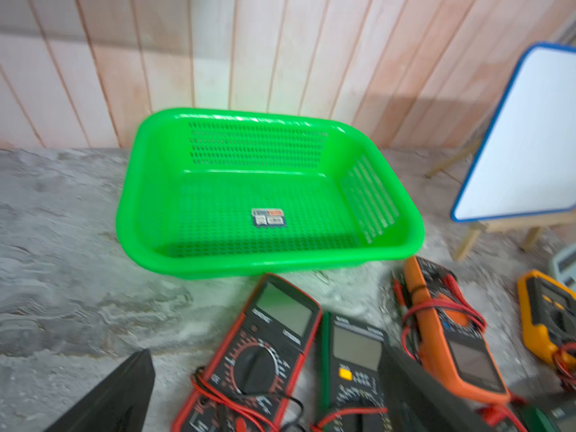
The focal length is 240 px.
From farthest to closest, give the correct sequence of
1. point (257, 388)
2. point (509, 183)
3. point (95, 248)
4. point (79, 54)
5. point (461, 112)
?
1. point (461, 112)
2. point (509, 183)
3. point (79, 54)
4. point (95, 248)
5. point (257, 388)

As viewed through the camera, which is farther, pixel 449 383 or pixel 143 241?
pixel 449 383

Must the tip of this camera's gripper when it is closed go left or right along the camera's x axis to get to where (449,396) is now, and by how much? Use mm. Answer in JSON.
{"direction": "right", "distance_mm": 51}

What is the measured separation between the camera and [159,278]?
298 millimetres

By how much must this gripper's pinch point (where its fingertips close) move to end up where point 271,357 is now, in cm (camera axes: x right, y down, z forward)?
(-0.9, 8.5, 15.3)

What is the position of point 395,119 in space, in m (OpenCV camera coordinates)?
(0.248, -0.212, 0.599)

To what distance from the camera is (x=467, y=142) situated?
2.427 ft

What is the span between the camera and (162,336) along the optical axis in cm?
26.1

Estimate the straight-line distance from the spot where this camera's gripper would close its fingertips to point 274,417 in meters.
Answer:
0.172

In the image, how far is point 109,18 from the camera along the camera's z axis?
1.015 feet

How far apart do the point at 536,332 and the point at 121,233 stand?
55.7 cm

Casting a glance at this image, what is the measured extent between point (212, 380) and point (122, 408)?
2.9cm

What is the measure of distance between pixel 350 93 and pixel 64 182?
53.4 centimetres

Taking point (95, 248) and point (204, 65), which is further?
point (204, 65)

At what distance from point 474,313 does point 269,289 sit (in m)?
0.259

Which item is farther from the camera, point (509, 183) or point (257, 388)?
point (509, 183)

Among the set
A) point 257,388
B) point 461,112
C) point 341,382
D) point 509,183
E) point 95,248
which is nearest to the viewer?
point 257,388

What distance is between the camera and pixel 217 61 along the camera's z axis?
15.46 inches

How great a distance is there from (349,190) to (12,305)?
0.487m

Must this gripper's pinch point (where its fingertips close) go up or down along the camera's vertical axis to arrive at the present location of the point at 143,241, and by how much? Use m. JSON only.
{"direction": "up", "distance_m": 0.027}

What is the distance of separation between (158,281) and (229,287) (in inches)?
3.54

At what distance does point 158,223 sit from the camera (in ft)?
0.995

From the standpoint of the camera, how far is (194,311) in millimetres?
285

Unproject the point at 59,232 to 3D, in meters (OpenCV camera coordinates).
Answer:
(-0.307, 0.020, 0.298)

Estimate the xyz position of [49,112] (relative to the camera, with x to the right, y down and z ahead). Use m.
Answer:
(-0.381, -0.155, 0.355)

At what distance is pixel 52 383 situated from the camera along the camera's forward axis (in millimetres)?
211

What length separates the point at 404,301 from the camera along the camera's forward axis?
0.359m
